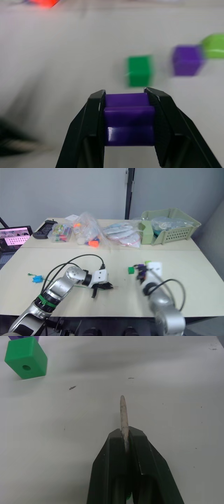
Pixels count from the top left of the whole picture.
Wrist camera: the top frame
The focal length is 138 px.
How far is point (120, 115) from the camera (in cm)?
7.1
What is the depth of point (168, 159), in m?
0.06
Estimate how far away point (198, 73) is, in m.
0.18
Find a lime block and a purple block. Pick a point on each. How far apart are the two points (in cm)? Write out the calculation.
Lime block: pixel (213, 45), depth ≈ 17.9 cm
Purple block: pixel (129, 121), depth ≈ 7.2 cm
Offset in the image plane ≈ 14.4 cm
Depth offset = 17.9 - 7.2 = 10.7 cm
Distance = √(offset in the image plane² + depth offset²) = √(14.4² + 10.7²) = 17.9 cm
